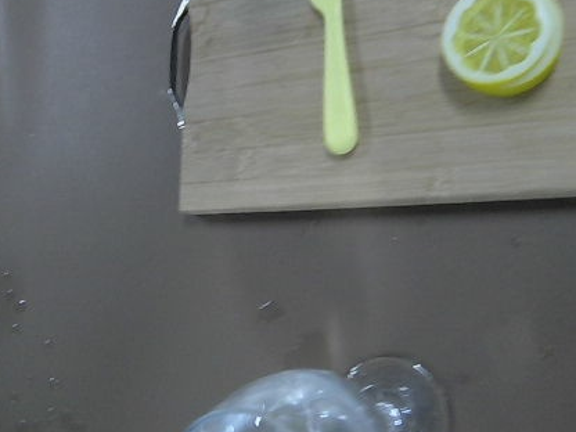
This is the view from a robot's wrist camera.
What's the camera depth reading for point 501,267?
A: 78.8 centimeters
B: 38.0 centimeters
B
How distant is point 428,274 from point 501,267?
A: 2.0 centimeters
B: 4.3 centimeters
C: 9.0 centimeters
B
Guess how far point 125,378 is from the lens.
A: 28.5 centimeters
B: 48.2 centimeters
B
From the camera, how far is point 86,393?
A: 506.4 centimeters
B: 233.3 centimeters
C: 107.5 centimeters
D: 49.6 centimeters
D
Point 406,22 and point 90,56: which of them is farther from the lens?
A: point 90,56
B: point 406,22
A
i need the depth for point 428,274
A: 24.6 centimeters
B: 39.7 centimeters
B
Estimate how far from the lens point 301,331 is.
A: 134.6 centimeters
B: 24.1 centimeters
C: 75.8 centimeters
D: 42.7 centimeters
D
